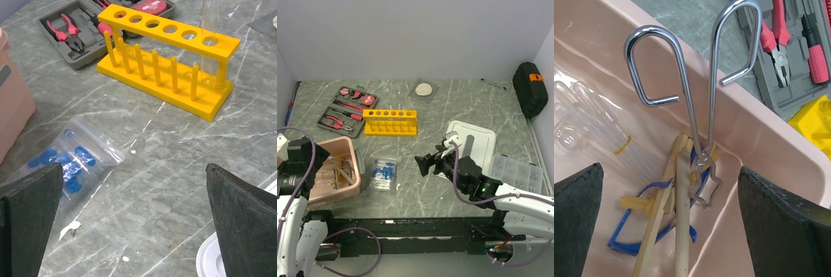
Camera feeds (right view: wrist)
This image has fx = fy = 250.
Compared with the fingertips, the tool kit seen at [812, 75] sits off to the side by 19.7 centimeters to the right.
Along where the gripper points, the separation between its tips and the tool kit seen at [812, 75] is 22.5 centimeters.
